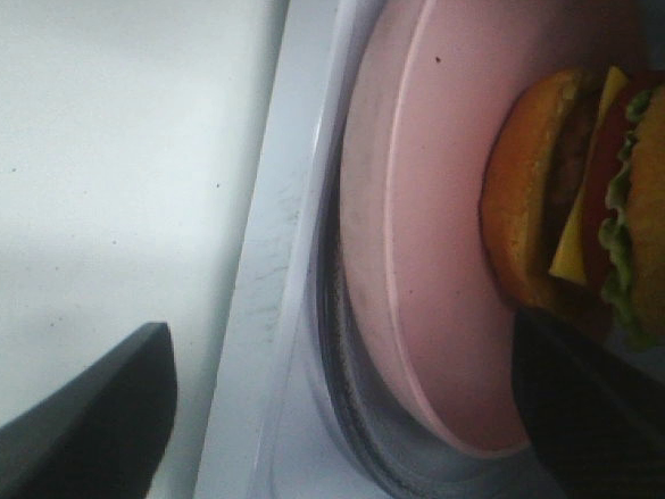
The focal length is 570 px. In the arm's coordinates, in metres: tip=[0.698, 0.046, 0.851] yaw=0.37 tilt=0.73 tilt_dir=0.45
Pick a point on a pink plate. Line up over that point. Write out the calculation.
Pink plate: pixel (429, 239)
Going straight down, the gripper lands at: (133, 228)
Gap right in the picture ≈ 0.089 m
Gap up in the picture ≈ -0.010 m
Picture right, in the arm's axes = (cos(yaw), sin(yaw)) = (cos(0.37), sin(0.37)) = (0.932, 0.362)
Picture up, in the arm's axes = (-sin(yaw), cos(yaw)) = (-0.362, 0.932)
Move = gap right × picture right + gap up × picture up = 0.089 × (0.932, 0.362) + (-0.010) × (-0.362, 0.932) = (0.087, 0.023) m
Target = tip + move = (0.698, 0.046) + (0.087, 0.023) = (0.785, 0.069) m
Length of the move = √(0.087² + 0.023²) = 0.090 m
Lined up before the move (within 0.02 m)? 0.090 ≥ 0.02, so no
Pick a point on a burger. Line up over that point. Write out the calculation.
Burger: pixel (588, 205)
Going straight down, the gripper lands at: (133, 228)
Gap right in the picture ≈ 0.120 m
Gap up in the picture ≈ 0.008 m
Picture right, in the arm's axes = (cos(yaw), sin(yaw)) = (cos(0.37), sin(0.37)) = (0.932, 0.362)
Picture up, in the arm's axes = (-sin(yaw), cos(yaw)) = (-0.362, 0.932)
Move = gap right × picture right + gap up × picture up = 0.120 × (0.932, 0.362) + 0.008 × (-0.362, 0.932) = (0.109, 0.051) m
Target = tip + move = (0.698, 0.046) + (0.109, 0.051) = (0.807, 0.097) m
Length of the move = √(0.109² + 0.051²) = 0.120 m
Lined up before the move (within 0.02 m)? 0.120 ≥ 0.02, so no
